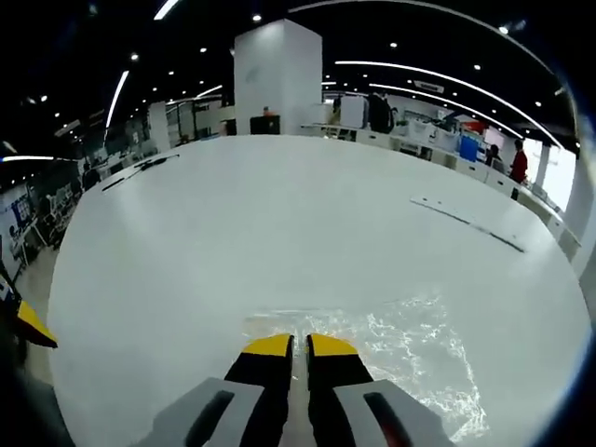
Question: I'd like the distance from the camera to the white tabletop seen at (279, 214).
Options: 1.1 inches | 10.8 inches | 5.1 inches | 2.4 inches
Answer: 10.8 inches

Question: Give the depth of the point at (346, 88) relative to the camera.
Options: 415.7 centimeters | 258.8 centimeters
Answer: 415.7 centimeters

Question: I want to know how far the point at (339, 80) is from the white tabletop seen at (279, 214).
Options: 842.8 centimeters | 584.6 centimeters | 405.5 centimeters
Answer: 584.6 centimeters

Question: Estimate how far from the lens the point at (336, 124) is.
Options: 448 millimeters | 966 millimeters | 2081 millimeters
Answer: 2081 millimeters

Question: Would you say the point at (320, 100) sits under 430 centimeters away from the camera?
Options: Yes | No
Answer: Yes

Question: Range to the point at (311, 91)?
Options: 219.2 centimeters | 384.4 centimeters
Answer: 219.2 centimeters

